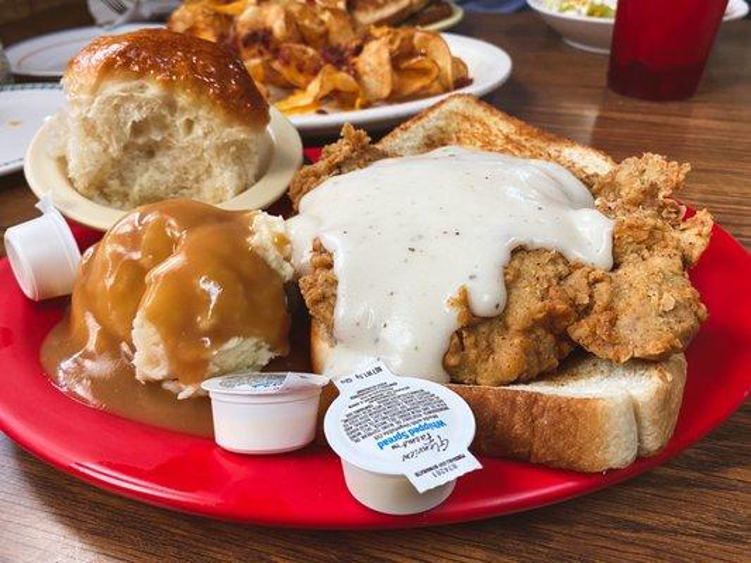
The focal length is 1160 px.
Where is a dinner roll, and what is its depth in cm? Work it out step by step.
Pixel: (161, 120)
Opposite edges: (62, 114), (262, 128)
Span in the image = sqrt((262 - 62)^2 + (128 - 114)^2) = 200 px
Real span ≈ 7.8 cm
Depth = focal length * real span / span in the image = 1160 * 7.8 / 200 = 45.2 cm
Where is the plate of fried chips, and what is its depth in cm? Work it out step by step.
Pixel: (398, 110)
Opposite edges: (299, 130), (507, 57)
Span in the image = sqrt((507 - 299)^2 + (130 - 57)^2) = 220 px
Real span ≈ 11.3 cm
Depth = focal length * real span / span in the image = 1160 * 11.3 / 220 = 59.6 cm
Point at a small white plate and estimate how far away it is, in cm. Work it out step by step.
Pixel: (103, 216)
Opposite edges: (30, 185), (300, 162)
Span in the image = sqrt((300 - 30)^2 + (185 - 162)^2) = 271 px
Real span ≈ 10.9 cm
Depth = focal length * real span / span in the image = 1160 * 10.9 / 271 = 46.7 cm
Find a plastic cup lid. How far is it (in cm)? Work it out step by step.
Pixel: (400, 427)
Opposite edges: (333, 403), (479, 465)
Span in the image = sqrt((479 - 333)^2 + (465 - 403)^2) = 159 px
Real span ≈ 4.3 cm
Depth = focal length * real span / span in the image = 1160 * 4.3 / 159 = 31.4 cm
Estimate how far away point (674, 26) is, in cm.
60.8
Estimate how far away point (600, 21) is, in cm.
69.8
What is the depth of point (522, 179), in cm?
38.8
